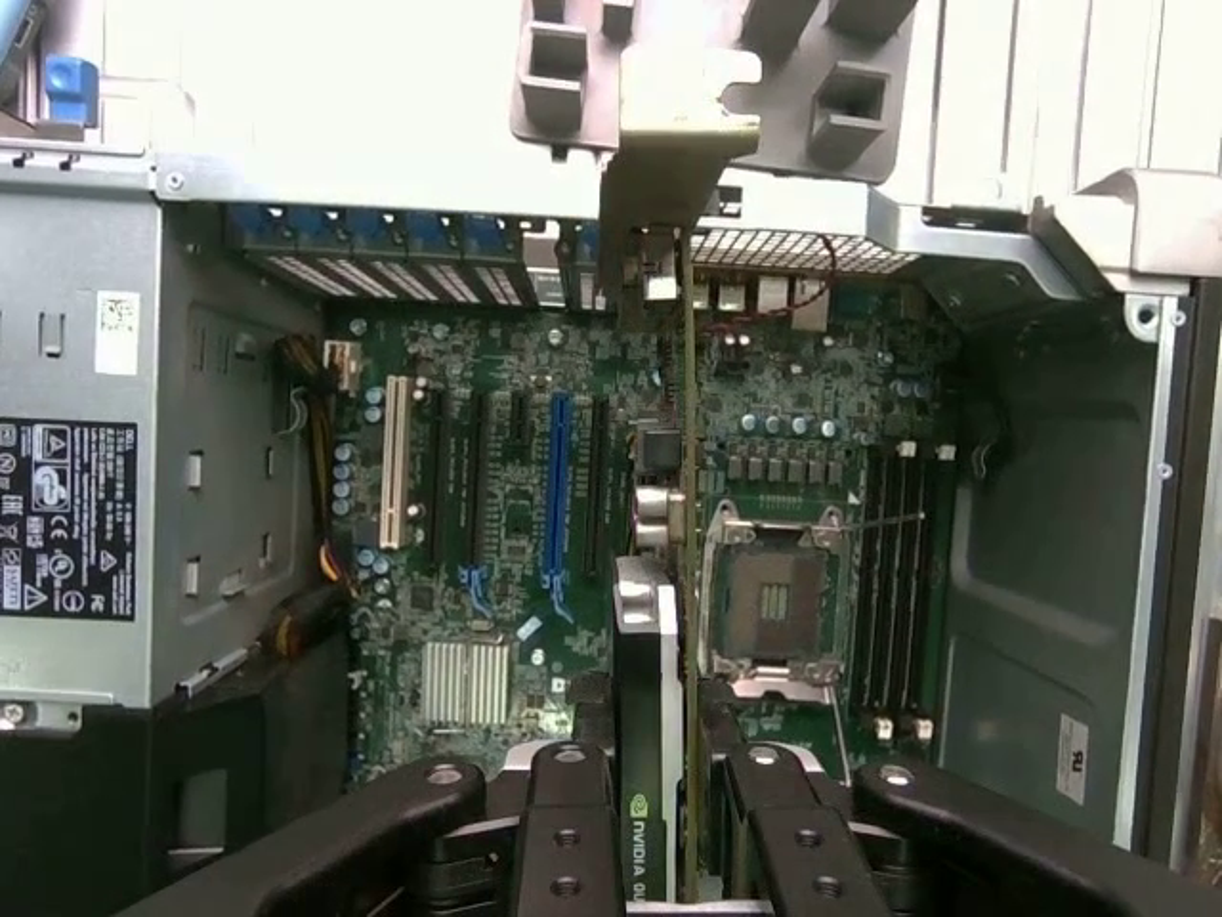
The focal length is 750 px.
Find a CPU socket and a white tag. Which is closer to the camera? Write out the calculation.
CPU socket: pixel (774, 602), depth ≈ 38.9 cm
White tag: pixel (1074, 759), depth ≈ 28.8 cm
Comparison: 28.8 < 38.9
Closer: white tag
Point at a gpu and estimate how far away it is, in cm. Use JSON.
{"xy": [648, 690], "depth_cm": 13.0}
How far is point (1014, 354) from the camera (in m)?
0.342
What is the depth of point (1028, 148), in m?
0.406
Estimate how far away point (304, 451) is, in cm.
36.3
